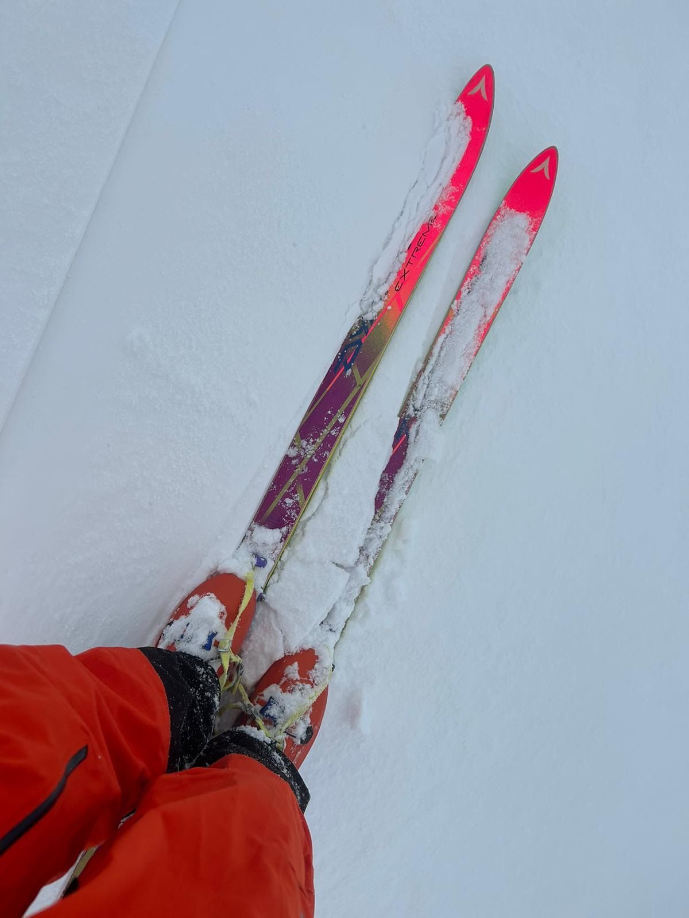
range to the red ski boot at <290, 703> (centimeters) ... 91.9
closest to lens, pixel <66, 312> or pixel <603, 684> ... pixel <66, 312>
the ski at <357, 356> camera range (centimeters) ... 98.8
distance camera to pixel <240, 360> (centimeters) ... 96.2
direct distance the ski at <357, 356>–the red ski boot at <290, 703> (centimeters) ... 52.5
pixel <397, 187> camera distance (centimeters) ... 100.3
